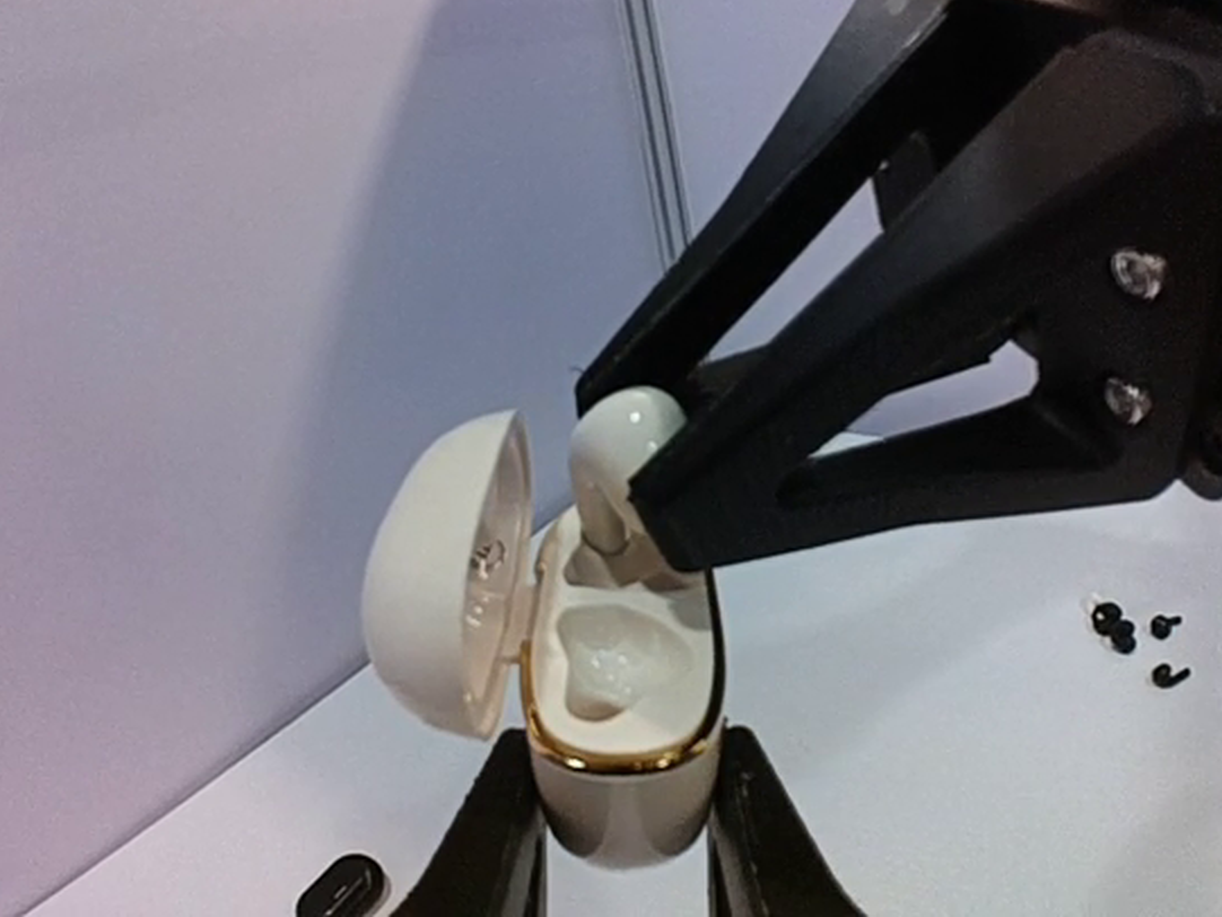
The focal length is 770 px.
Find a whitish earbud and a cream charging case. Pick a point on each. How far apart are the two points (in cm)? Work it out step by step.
Whitish earbud: at (617, 437), depth ≈ 9.2 cm
Cream charging case: at (613, 635), depth ≈ 8.3 cm
Gap across the image ≈ 2.2 cm
Depth gap = 9.2 - 8.3 = 0.9 cm
Total distance = √(gap across the image² + depth gap²) = √(2.2² + 0.9²) = 2.4 cm
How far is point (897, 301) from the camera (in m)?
0.075
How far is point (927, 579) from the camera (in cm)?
59.3
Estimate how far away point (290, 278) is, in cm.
54.4
